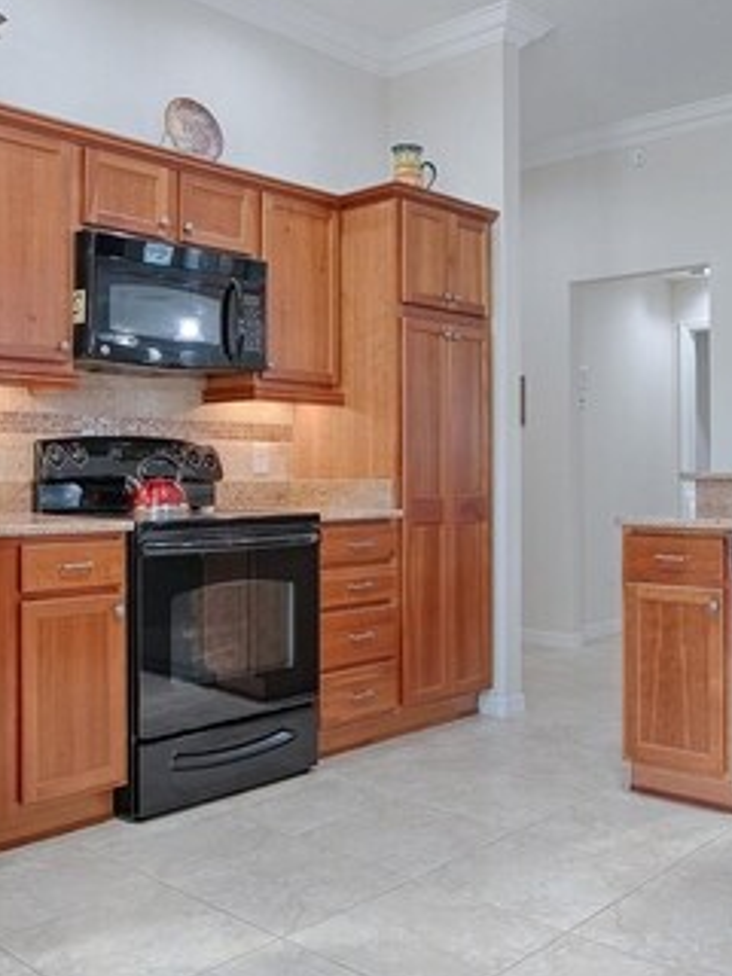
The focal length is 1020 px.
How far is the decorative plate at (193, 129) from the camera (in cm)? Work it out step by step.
Edges: (193, 98), (193, 156)
True size ~ 23.0 cm
Size in the image = 156 - 98 = 58 px
Distance from the camera = focal length * true size / size in the image = 1020 * 23.0 / 58 = 404.5 cm
